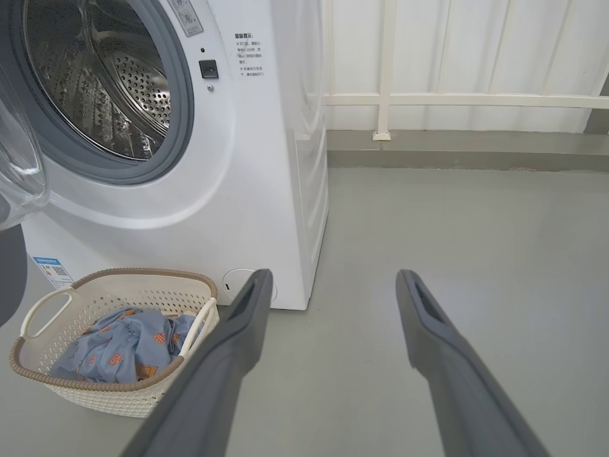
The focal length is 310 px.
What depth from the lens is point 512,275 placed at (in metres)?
0.66

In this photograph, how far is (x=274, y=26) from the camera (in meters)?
0.34

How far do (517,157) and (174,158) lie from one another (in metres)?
1.14

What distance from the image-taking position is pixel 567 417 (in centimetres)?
42.1

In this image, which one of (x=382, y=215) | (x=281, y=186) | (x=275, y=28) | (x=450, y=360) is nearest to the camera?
(x=450, y=360)

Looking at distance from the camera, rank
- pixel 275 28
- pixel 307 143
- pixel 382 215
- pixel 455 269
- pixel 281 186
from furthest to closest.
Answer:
pixel 382 215 → pixel 455 269 → pixel 307 143 → pixel 281 186 → pixel 275 28

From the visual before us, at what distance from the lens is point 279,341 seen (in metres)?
0.58

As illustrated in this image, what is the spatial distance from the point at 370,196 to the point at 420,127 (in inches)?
19.54

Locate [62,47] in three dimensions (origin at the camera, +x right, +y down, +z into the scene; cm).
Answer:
(-42.9, -32.0, 55.8)

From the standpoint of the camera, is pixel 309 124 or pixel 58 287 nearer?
pixel 309 124

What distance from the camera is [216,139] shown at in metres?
0.45

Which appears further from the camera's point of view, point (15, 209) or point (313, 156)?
point (313, 156)

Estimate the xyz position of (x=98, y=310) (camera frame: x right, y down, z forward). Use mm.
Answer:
(-379, 151, 595)

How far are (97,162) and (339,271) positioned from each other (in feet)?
1.66

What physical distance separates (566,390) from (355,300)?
37.2cm

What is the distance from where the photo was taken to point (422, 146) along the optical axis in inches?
45.87

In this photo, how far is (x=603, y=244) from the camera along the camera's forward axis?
2.341 feet

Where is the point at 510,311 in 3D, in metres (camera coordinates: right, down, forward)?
(0.399, 0.161, 0.584)

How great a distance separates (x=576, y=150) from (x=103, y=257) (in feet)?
4.77

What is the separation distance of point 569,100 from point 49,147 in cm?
143.7

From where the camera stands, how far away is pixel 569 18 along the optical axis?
87.5 centimetres

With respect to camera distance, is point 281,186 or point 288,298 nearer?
point 281,186

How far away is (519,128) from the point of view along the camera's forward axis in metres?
1.20
